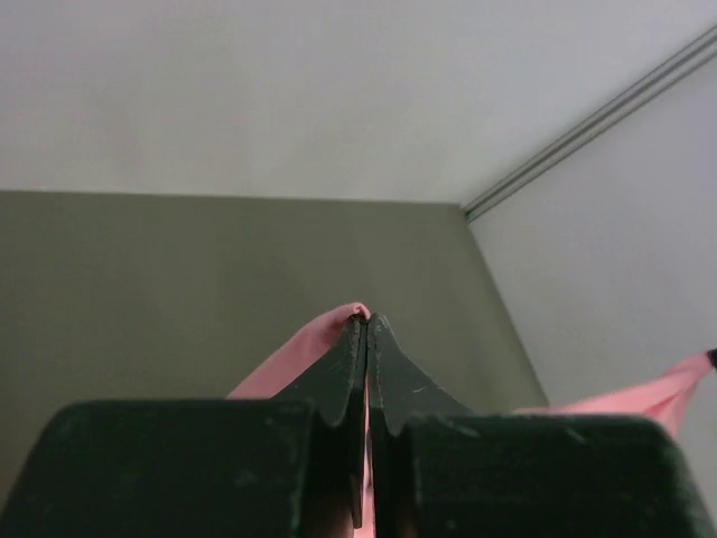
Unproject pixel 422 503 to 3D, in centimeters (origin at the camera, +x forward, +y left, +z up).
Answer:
(3.0, -0.4, -1.6)

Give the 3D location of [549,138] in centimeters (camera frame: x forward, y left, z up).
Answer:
(79.7, -34.0, 24.1)

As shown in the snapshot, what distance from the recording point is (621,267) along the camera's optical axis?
0.77 meters

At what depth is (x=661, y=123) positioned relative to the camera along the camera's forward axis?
70.6 centimetres

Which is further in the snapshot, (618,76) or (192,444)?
(618,76)

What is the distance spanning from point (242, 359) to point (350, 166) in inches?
12.51

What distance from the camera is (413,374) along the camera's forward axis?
0.10 meters

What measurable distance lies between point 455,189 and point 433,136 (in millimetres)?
242

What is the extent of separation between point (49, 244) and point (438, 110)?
0.49 m

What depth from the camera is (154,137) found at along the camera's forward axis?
456 millimetres

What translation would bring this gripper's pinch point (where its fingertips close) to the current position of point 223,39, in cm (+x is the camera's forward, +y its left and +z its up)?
(22.8, 12.3, 21.9)

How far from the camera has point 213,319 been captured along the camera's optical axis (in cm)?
51.6

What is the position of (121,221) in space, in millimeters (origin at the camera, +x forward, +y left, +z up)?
(503, 281, 56)

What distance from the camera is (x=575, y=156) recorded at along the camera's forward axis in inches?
31.87

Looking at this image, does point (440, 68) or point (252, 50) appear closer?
point (252, 50)

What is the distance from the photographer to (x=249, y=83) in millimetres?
434

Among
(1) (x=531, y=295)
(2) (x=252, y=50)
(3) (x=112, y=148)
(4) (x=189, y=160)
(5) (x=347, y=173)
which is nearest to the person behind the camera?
(2) (x=252, y=50)

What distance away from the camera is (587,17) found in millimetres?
514

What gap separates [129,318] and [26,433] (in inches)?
5.22

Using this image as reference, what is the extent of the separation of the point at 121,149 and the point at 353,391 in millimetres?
472

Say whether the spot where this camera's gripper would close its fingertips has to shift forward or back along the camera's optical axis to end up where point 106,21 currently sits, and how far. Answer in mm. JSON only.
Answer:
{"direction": "forward", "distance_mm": 179}

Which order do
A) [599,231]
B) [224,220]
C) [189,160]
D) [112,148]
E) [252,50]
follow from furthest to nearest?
[599,231], [224,220], [189,160], [112,148], [252,50]

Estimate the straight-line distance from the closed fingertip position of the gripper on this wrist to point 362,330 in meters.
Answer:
0.02

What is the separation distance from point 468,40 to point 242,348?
438mm

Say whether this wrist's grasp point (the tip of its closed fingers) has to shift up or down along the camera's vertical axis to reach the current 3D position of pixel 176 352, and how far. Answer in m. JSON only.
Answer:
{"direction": "down", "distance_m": 0.071}

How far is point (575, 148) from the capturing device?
2.630 ft

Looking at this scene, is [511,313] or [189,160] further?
[511,313]
